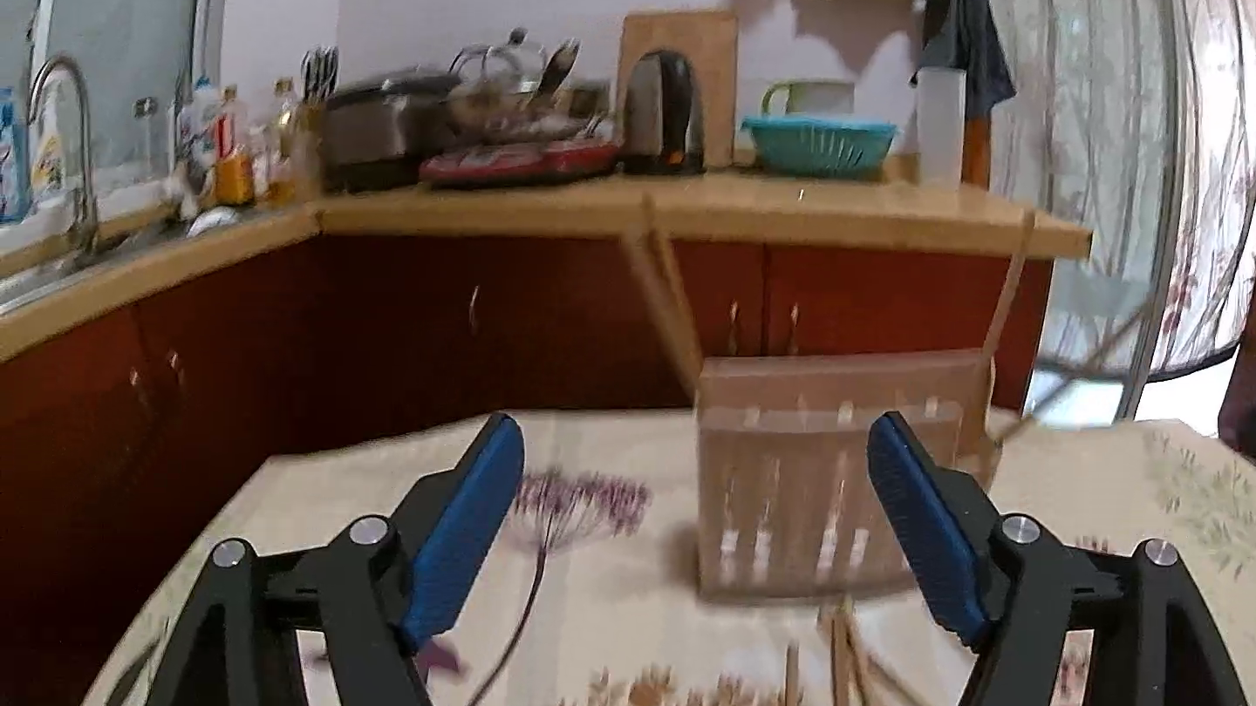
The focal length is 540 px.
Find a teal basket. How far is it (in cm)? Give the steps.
Position in the image: (792, 143)
Edges: (744, 120), (881, 163)
Span in pixels = sqrt((881 - 744)**2 + (163 - 120)**2) = 144 px
Real span ~ 25.3 cm
Depth = focal length * real span / span in pixels = 540 * 25.3 / 144 = 94.9 cm
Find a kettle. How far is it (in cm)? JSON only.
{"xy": [661, 119], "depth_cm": 88.3}
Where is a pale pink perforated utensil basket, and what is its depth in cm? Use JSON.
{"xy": [792, 520], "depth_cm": 26.9}
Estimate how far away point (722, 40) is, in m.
1.063
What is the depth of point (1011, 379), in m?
0.621
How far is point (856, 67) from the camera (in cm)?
105.9
